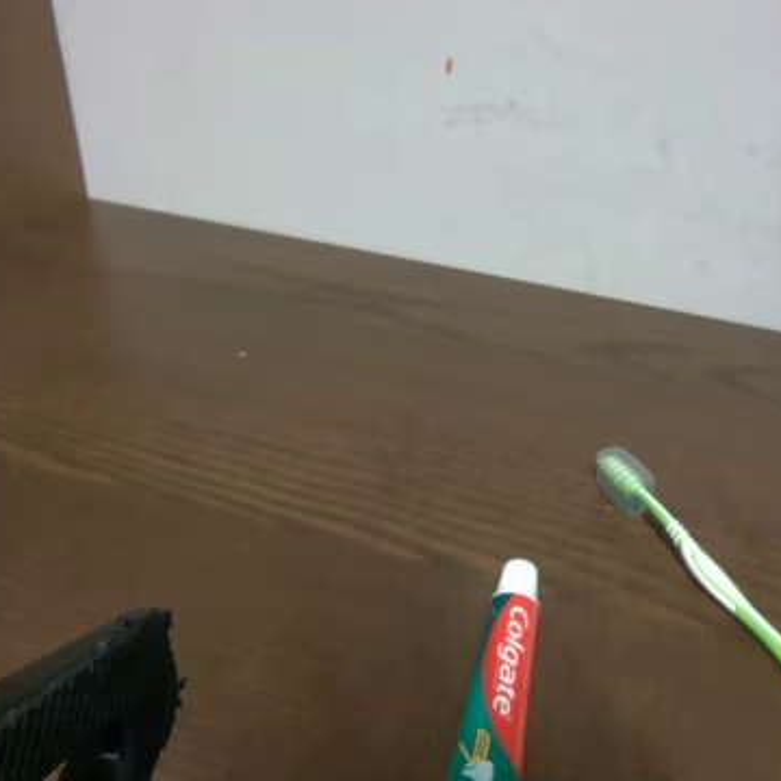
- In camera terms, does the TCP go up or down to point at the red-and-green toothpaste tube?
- down
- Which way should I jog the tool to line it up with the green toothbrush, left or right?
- right
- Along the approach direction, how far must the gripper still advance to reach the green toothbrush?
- approximately 0.239 m
